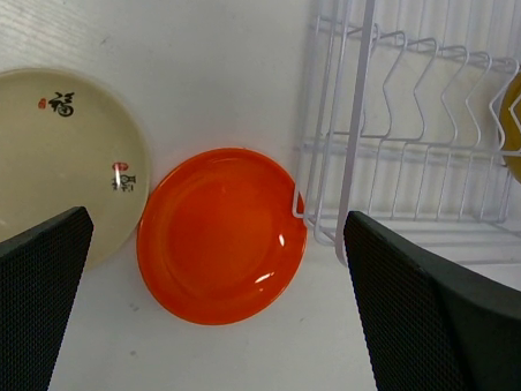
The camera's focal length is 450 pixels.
In comparison with the orange plate at (223,239), is the cream plate at (30,144) positioned left or right in the photo?
=> left
Is it true that advancing the gripper 5.4 cm would make its fingertips overshoot the orange plate at (223,239)?
=> no
The cream plate at (30,144) stays where it is. Does the orange plate at (223,239) need to move up or down in the image to get there?
=> up
